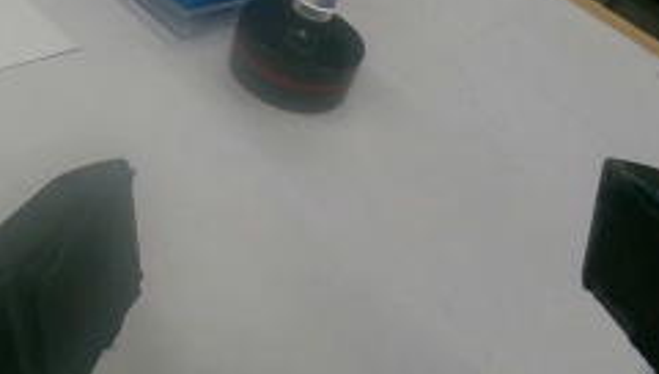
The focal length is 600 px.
**What is the distance between the camera and the surface at x=286, y=20? I need it in m.**
0.230m.

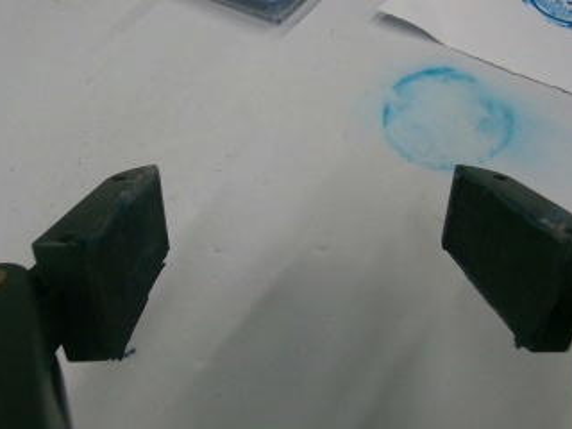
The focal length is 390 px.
**What is the distance between the camera and the surface at x=551, y=161? I need it in m.**
0.128m.

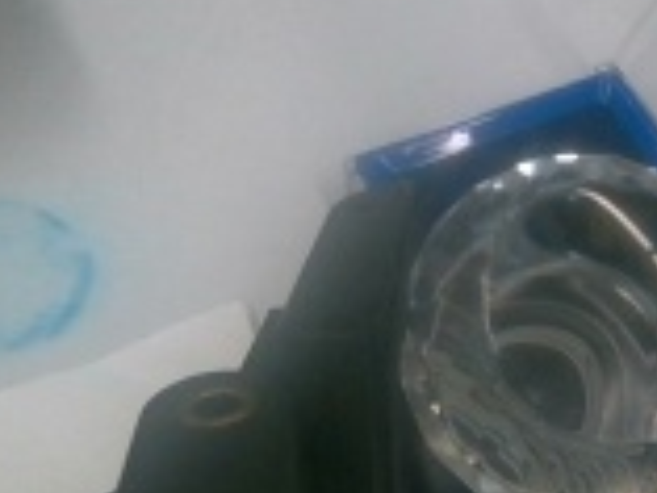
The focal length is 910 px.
**What is the distance between the camera and the surface at x=638, y=348? I need it in m.**
0.083m.

